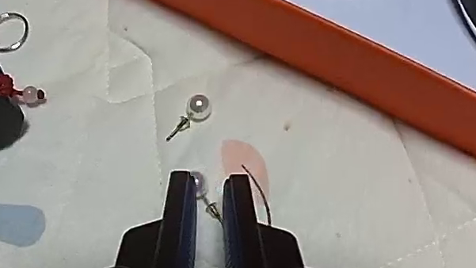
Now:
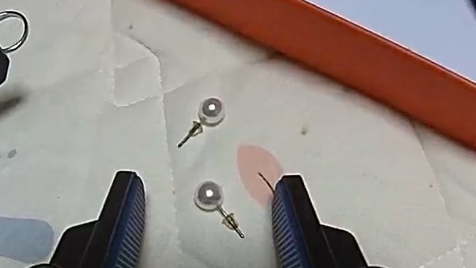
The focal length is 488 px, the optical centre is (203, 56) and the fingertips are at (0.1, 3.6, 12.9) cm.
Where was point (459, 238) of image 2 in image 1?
[438, 232]
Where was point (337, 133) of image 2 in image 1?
[319, 130]
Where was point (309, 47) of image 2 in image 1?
[295, 48]
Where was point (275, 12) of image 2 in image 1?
[264, 15]
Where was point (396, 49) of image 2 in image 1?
[379, 50]
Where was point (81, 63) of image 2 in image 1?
[77, 63]
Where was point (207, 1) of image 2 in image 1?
[200, 6]
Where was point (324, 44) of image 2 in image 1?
[310, 46]
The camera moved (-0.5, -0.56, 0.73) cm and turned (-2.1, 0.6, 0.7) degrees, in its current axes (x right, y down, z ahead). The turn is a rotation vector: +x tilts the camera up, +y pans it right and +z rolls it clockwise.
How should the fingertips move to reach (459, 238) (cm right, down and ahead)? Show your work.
In image 1: (438, 232)
Lens distortion: too large to triangulate
Estimated depth ≈ 11.2 cm
Right of the camera ≈ 6.9 cm
Down from the camera ≈ 4.9 cm
Offset = (right, down, depth) - fingertips = (6.9, 4.9, 11.2) - (0.1, 3.6, 12.9) = (6.8, 1.3, -1.7) cm
Between the fingers? no
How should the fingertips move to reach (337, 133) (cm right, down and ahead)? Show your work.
In image 1: (319, 130)
Lens distortion: small
With the camera's turn undone = (319, 130) rotated by (2.1, -0.6, -0.7) degrees = (314, 110)
Parallax in x = 314 - 337 = -23 px
Pixels from centre = 314 - 203 = 111 px
Depth = (focal length · move right - pixels from centre · move ahead) / parallax = (488 · (-0.5) - 111 · 0.73) / (-23) = (-244 - 81.03) / (-23) = -325.03 / (-23) = 14.1 cm
Right of the camera = (x - centre x) · depth / focal length = (337 - 203) · 14.1 / 488 = 3.9 cm
Down from the camera = (y - centre y) · depth / focal length = (133 - 56) · 14.1 / 488 = 2.2 cm
Offset = (right, down, depth) - fingertips = (3.9, 2.2, 14.1) - (0.1, 3.6, 12.9) = (3.8, -1.4, 1.2) cm
Between the fingers? maybe
